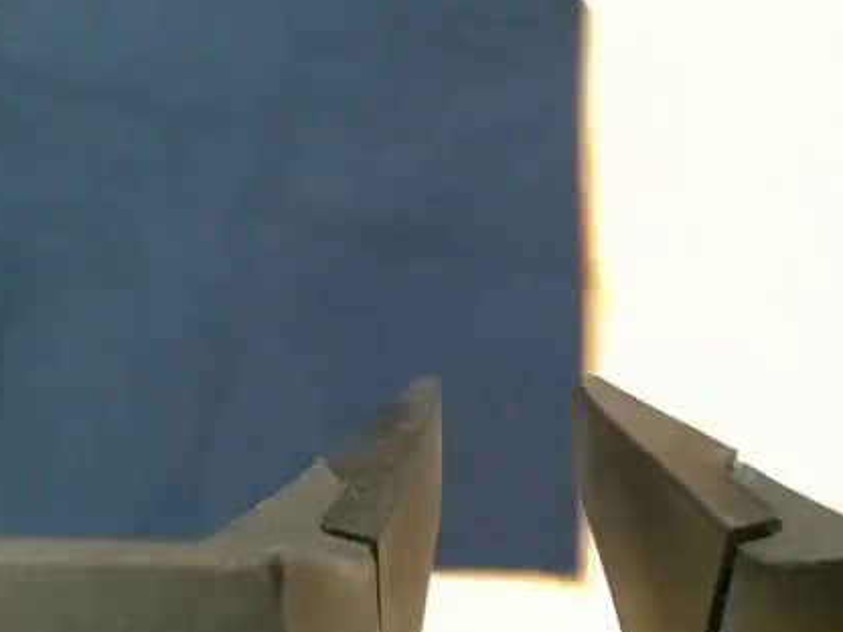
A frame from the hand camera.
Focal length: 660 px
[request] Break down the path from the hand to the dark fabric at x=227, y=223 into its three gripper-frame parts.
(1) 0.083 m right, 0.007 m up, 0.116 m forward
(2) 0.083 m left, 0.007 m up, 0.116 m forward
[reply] (2)
